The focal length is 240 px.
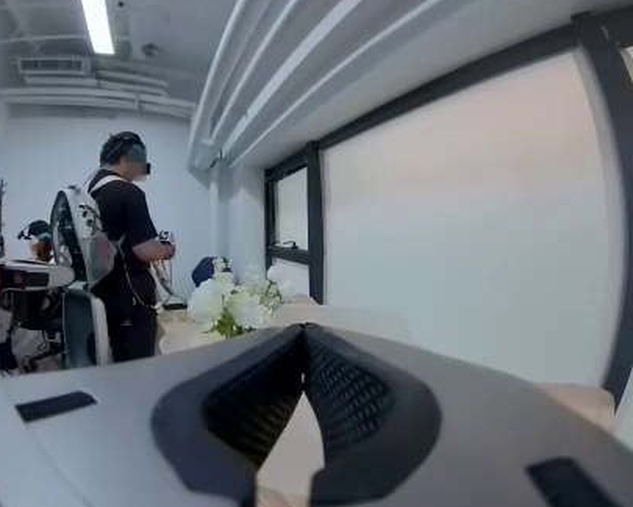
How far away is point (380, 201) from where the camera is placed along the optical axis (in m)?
1.217

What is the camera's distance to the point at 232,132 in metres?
1.689

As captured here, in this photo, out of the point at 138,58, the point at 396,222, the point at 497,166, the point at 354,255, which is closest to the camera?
the point at 497,166

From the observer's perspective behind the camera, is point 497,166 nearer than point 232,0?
Yes

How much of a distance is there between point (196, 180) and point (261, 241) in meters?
1.293

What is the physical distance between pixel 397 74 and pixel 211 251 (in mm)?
2548

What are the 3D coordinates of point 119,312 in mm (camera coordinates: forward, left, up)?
(858, 846, -289)

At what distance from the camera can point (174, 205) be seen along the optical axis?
2568mm

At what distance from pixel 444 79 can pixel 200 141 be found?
200.5 cm

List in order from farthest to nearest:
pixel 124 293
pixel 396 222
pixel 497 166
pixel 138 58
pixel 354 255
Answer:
1. pixel 138 58
2. pixel 354 255
3. pixel 396 222
4. pixel 124 293
5. pixel 497 166

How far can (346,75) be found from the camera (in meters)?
0.867

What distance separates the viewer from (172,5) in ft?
3.828

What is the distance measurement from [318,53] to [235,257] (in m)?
2.085

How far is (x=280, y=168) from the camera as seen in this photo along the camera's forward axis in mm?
2048

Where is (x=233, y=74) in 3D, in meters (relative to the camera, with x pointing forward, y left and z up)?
(1.121, 0.503, 1.062)

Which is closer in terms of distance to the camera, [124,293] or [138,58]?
[124,293]

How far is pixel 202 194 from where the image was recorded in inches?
107.92

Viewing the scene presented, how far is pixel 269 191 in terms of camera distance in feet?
7.528

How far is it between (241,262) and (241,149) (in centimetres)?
111.0

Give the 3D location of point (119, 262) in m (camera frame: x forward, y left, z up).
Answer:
(0.850, 0.843, -0.068)

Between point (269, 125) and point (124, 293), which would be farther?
point (269, 125)

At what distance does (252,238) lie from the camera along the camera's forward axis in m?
2.303

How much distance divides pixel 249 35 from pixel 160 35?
194.6 cm
